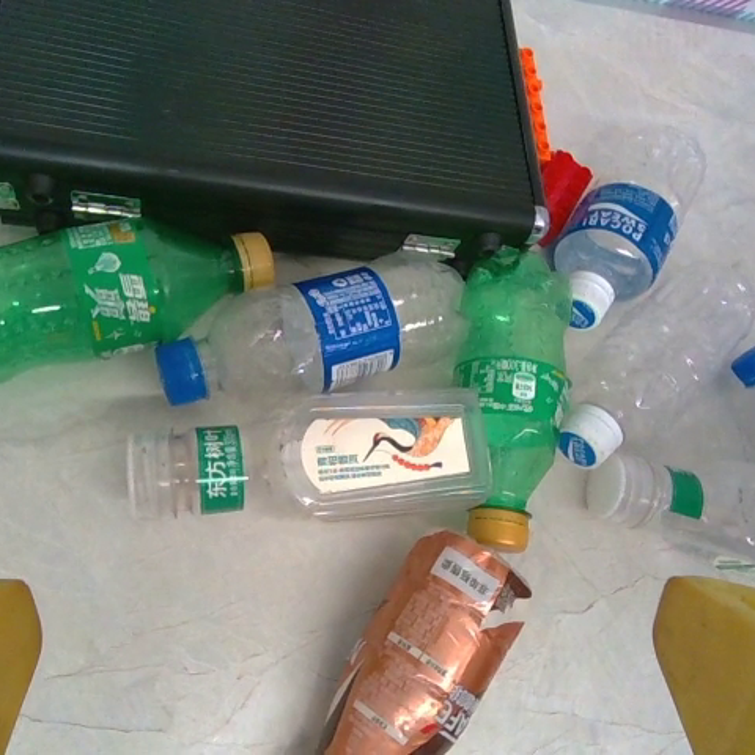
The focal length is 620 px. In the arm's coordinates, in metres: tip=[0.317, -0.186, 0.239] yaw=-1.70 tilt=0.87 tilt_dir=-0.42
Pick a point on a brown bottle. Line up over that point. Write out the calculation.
Brown bottle: at (428, 661)
Going straight down, the gripper lands at: (192, 618)
Offset right in the picture ≈ 0.090 m
Offset up in the picture ≈ -0.018 m
Picture right, in the arm's axes = (cos(yaw), sin(yaw)) = (cos(-1.70), sin(-1.70)) = (-0.129, -0.992)
Picture up, in the arm's axes = (-sin(yaw), cos(yaw)) = (0.992, -0.129)
Move = offset right × picture right + offset up × picture up = 0.090 × (-0.129, -0.992) + (-0.018) × (0.992, -0.129) = (-0.029, -0.087) m
Target = tip + move = (0.317, -0.186) + (-0.029, -0.087) = (0.288, -0.273) m
Distance to move = √((-0.029)² + (-0.087)²) = 0.092 m
Lined up before moving (within 0.02 m)? 0.092 ≥ 0.02, so no
